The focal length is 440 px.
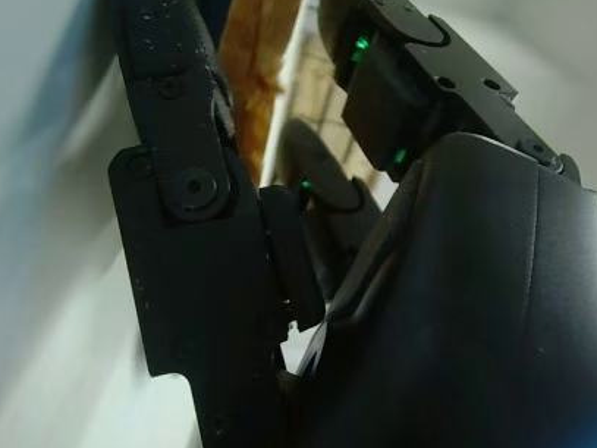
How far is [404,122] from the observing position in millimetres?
98

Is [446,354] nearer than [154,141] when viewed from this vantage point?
Yes

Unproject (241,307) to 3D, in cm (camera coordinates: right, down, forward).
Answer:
(-0.9, 1.4, 7.2)

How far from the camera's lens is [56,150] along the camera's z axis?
0.09m

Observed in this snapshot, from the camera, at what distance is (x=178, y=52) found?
8.0 cm

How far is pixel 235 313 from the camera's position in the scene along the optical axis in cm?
7.2

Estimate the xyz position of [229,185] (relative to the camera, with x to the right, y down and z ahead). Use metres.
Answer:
(-0.012, -0.006, 0.075)

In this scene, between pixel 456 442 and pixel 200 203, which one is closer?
pixel 456 442

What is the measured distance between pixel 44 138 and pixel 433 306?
0.07 m

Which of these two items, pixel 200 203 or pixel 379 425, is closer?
pixel 379 425

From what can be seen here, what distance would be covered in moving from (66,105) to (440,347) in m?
0.08

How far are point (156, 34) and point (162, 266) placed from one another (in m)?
0.04

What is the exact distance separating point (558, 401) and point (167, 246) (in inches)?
2.35

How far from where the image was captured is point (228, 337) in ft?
0.23

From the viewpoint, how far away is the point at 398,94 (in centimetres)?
9.8

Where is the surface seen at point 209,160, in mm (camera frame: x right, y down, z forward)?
(-15, -11, 76)

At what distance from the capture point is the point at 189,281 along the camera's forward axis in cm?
7.2

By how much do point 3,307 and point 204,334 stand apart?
42 millimetres

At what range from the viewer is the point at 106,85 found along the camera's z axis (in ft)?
0.33

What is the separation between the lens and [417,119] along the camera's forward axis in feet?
0.32

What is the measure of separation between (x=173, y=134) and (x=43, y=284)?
0.05 metres
